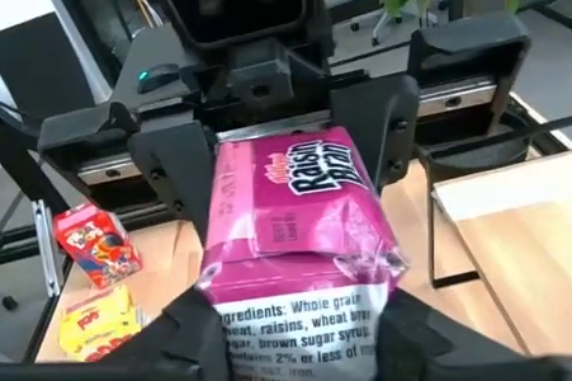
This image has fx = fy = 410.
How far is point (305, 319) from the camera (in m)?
0.08
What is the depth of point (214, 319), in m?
0.07
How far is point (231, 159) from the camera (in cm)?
11.7
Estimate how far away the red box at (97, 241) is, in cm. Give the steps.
Real span ≈ 8.0 cm
Opposite edges: (72, 256), (123, 228)
Apparent span = sqrt((123 - 72)^2 + (256 - 228)^2) = 58 px
Depth = focal length * real span / apparent span = 410 * 8.0 / 58 = 56.6 cm
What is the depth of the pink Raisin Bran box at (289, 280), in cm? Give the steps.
Real span ≈ 4.0 cm
Opposite edges: (199, 280), (397, 280)
Apparent span = 397 - 199 = 198 px
Depth = focal length * real span / apparent span = 410 * 4.0 / 198 = 8.3 cm
